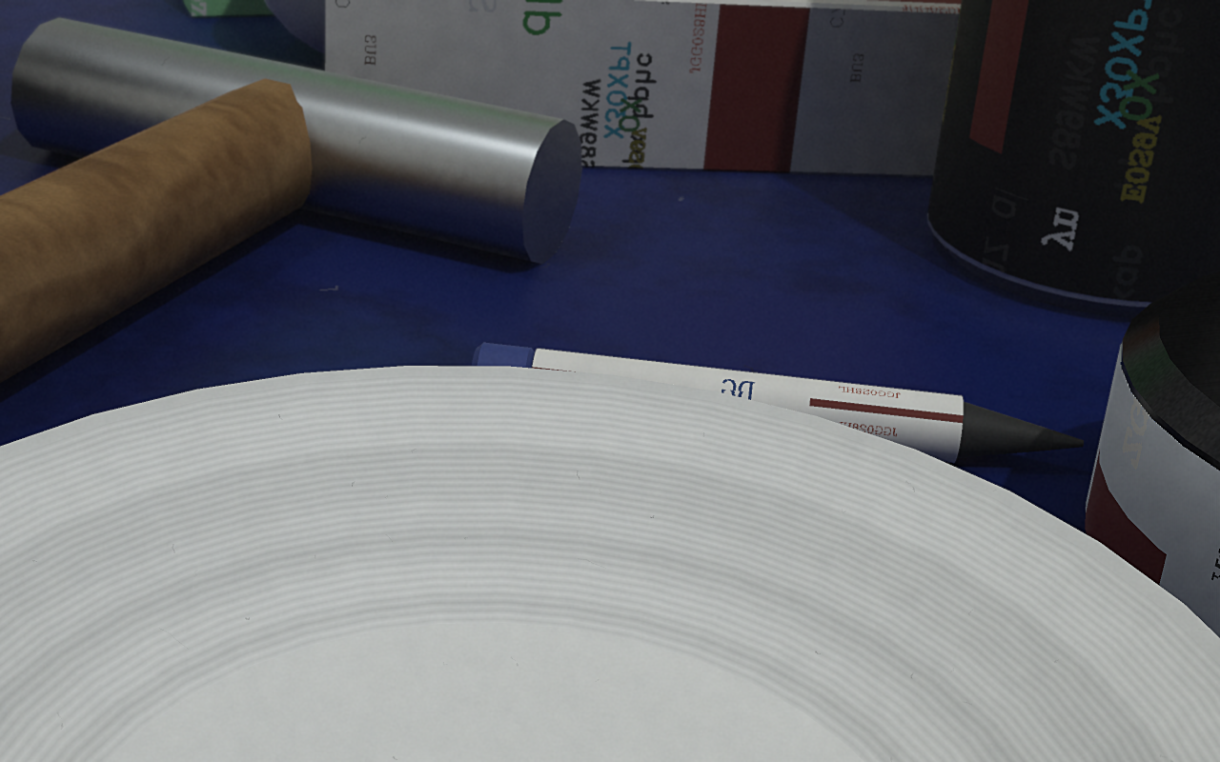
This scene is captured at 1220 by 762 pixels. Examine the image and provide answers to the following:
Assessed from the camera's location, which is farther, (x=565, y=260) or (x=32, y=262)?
(x=565, y=260)

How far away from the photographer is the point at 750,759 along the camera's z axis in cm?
20.3

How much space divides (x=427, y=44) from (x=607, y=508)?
16.3 cm

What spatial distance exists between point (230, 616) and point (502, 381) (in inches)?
1.98

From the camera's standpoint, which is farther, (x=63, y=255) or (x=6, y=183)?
(x=6, y=183)

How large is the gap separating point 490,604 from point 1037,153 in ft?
0.49

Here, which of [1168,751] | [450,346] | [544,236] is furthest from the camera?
[544,236]

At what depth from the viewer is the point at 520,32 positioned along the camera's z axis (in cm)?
37.0

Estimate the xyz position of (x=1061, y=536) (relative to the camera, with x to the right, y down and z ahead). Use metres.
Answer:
(0.054, 0.019, 0.217)

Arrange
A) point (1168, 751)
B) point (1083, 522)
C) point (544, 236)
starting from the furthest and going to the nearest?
point (544, 236)
point (1083, 522)
point (1168, 751)

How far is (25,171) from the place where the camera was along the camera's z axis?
0.36 metres

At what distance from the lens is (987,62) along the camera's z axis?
12.94 inches

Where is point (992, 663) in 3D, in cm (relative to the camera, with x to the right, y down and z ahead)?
(4.4, 3.2, 20.8)

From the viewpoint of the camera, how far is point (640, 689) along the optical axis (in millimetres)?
214

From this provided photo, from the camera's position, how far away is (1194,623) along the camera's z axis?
0.20m

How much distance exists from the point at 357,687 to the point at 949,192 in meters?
0.18

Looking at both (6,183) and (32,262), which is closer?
(32,262)

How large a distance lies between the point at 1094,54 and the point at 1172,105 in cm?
1.6

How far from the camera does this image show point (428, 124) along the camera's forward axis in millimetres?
329

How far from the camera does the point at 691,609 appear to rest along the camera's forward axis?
0.737 feet

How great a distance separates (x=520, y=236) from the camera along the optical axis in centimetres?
32.5

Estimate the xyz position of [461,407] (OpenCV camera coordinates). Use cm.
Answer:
(-2.0, 0.3, 24.1)
